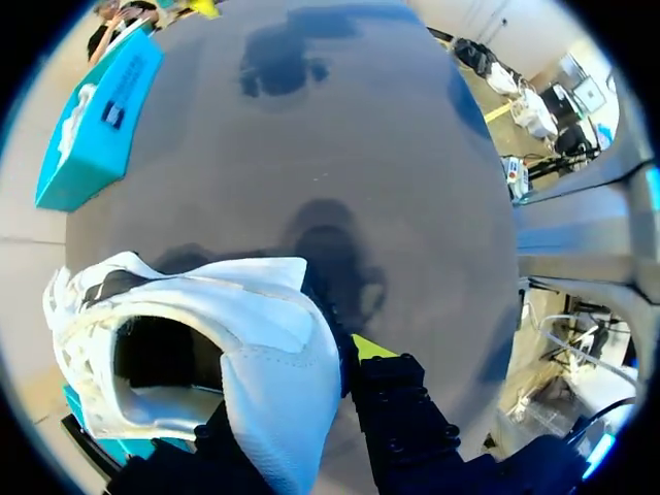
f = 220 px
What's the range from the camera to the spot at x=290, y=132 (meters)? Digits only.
0.249
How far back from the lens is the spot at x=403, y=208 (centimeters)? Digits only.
25.2
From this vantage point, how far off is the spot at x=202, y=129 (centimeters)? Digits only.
24.6
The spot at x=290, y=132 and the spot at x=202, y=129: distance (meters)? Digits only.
0.140
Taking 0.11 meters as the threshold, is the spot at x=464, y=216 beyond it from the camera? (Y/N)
Y
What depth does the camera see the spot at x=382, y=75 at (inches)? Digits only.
10.0
